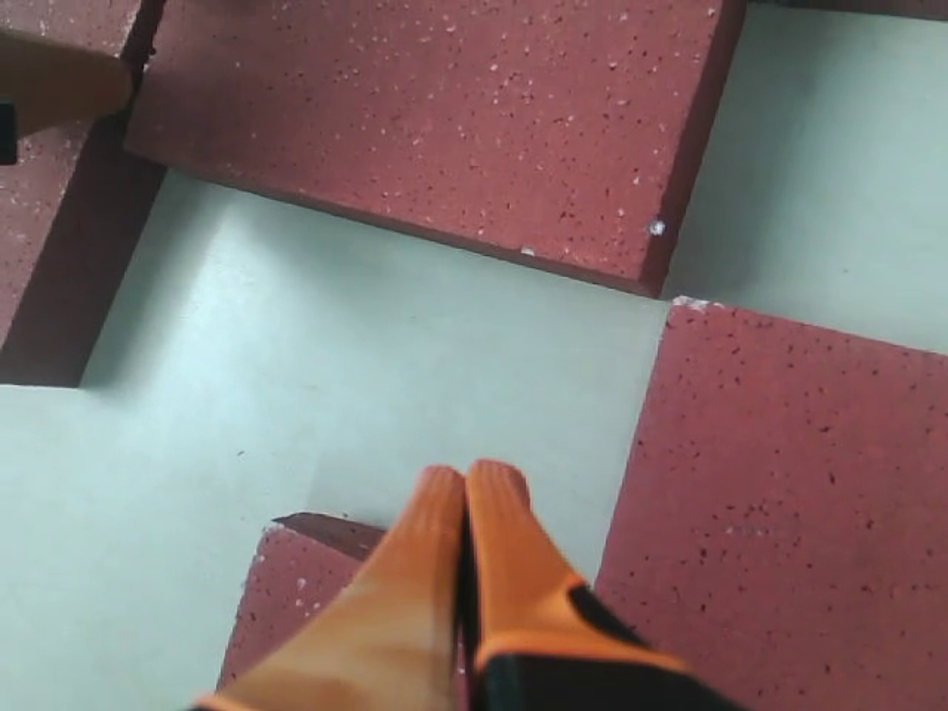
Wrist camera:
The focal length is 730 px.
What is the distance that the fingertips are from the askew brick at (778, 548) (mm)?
130 mm.
